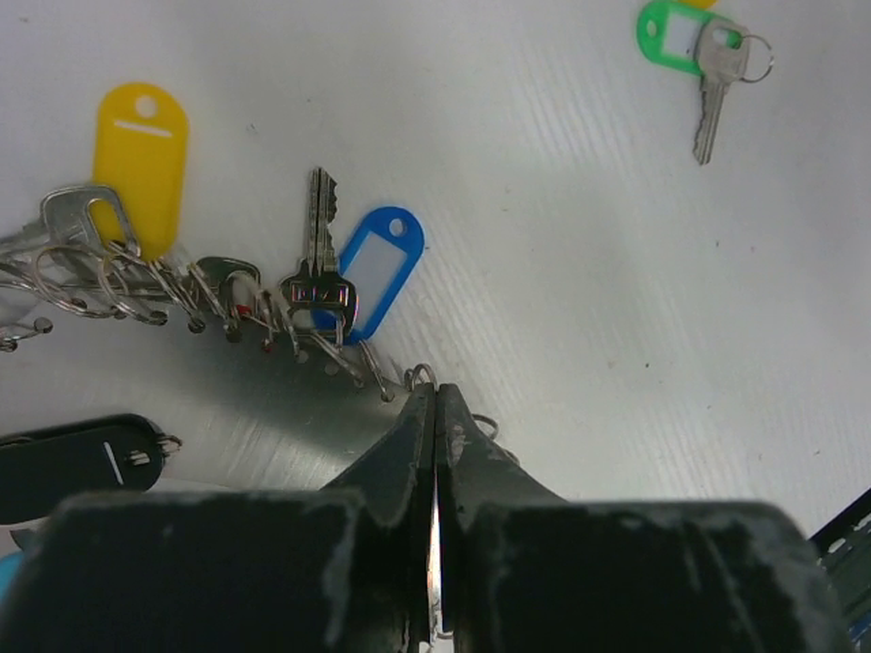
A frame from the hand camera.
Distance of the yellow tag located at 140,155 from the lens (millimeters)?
The yellow tag located at 140,155 sits about 145mm away.

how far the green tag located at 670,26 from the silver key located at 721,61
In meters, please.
I'd say 0.027m.

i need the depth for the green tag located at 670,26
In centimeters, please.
About 19.5cm from the camera.

